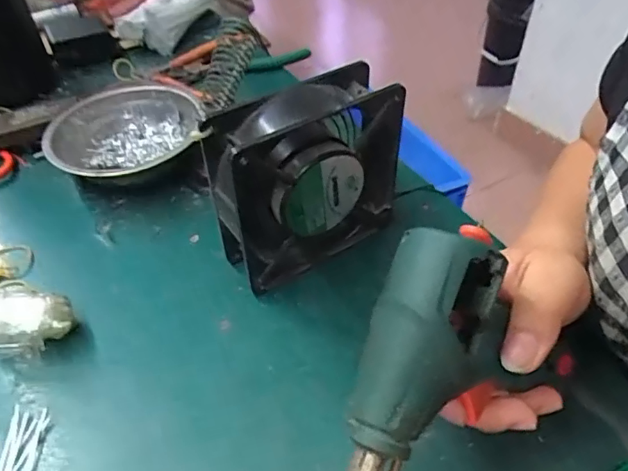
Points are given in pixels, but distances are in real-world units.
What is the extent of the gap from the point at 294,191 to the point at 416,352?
0.469ft

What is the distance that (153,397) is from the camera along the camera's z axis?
11.81 inches

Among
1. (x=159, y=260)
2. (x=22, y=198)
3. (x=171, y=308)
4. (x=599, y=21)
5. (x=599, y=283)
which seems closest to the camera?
(x=599, y=283)

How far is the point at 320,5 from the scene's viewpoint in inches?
87.01

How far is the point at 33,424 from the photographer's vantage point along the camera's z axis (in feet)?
0.928

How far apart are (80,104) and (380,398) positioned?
40.3 cm

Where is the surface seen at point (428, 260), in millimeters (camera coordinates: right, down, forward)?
(43, 9, 192)

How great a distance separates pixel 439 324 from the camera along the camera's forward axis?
18.4 centimetres

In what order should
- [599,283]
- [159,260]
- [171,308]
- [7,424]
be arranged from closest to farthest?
1. [599,283]
2. [7,424]
3. [171,308]
4. [159,260]

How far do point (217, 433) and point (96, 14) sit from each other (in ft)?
1.952

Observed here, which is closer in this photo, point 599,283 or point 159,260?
point 599,283

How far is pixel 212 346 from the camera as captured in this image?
1.047ft

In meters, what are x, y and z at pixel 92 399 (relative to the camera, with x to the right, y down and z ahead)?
(-0.127, 0.094, 0.299)

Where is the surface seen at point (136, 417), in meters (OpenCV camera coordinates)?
(-0.099, 0.101, 0.291)

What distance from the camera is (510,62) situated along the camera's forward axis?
182.8 cm

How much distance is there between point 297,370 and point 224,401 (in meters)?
0.045

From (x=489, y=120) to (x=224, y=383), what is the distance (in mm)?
1799

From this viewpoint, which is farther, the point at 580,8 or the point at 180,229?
the point at 580,8

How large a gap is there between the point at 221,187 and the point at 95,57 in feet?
1.306

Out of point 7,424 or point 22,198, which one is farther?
point 22,198

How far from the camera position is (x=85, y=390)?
0.996 ft

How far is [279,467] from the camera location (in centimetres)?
26.3

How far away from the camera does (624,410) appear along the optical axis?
0.277 m
